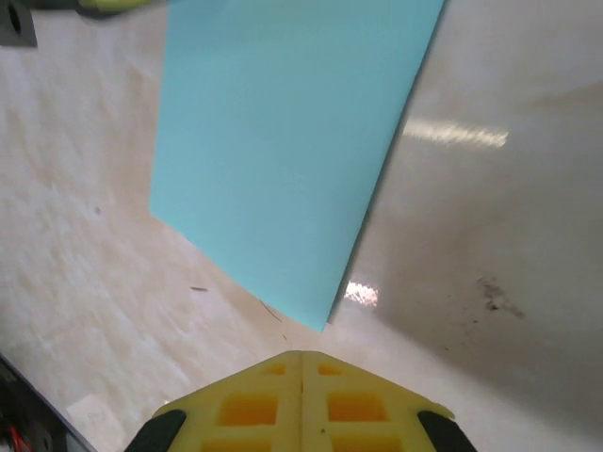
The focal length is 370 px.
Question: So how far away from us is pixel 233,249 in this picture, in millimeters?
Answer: around 131 millimeters

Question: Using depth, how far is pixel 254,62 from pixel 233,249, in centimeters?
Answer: around 6.1 centimeters

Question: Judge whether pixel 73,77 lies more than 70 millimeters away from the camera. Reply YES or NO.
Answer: YES

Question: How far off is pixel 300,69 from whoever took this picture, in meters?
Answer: around 0.103 meters

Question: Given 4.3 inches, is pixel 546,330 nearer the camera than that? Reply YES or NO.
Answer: YES

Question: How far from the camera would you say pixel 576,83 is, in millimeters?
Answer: around 71 millimeters

